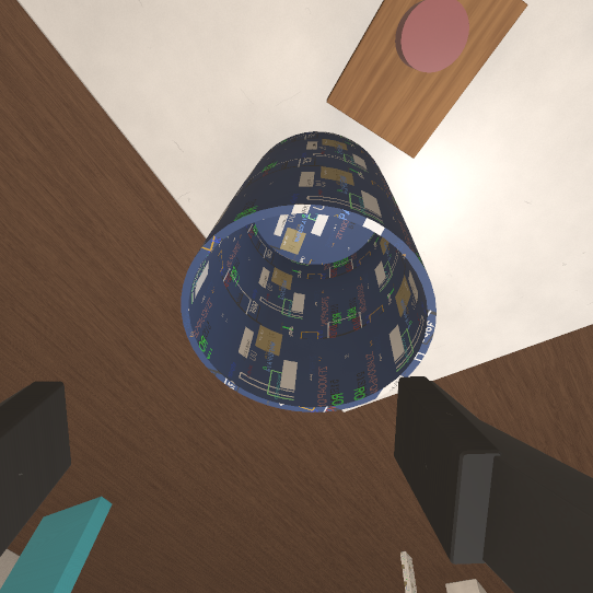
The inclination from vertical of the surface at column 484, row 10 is 90°.
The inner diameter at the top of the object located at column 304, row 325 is 102 mm.
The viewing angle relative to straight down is 33°.
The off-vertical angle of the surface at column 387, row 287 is 1°.
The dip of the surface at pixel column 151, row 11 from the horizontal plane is 0°.
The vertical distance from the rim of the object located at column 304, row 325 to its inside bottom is 143 mm.
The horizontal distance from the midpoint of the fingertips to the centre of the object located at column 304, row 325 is 20 mm.
